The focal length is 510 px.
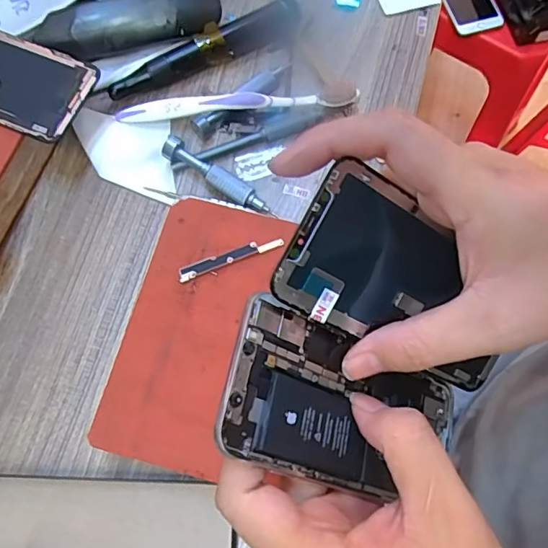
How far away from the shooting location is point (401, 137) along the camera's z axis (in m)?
0.199

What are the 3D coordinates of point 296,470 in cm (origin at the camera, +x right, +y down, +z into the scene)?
(0.9, 8.2, 21.2)

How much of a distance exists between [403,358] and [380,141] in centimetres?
9.2

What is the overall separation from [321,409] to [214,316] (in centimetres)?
10.7

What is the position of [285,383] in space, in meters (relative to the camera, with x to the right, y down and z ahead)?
(0.005, 0.047, 0.218)

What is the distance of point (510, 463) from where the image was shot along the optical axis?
0.338m

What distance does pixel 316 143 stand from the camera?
8.20 inches

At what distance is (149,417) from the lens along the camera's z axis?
291 millimetres

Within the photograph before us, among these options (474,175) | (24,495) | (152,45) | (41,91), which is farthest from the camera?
(152,45)

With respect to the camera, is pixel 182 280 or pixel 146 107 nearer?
pixel 182 280

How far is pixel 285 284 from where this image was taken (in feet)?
0.704

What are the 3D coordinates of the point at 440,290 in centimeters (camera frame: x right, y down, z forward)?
(8.7, 0.9, 26.6)

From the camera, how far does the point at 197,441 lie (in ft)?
0.937

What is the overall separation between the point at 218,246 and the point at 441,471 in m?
0.184

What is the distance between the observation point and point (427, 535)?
0.631ft

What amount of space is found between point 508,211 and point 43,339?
0.296 meters

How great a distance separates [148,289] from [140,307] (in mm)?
12

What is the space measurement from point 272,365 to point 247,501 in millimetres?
54

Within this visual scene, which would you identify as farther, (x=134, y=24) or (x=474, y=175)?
(x=134, y=24)

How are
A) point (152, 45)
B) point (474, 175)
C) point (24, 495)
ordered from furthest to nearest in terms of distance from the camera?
point (152, 45), point (24, 495), point (474, 175)

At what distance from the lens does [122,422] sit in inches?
11.40

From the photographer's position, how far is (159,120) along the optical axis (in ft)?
1.269
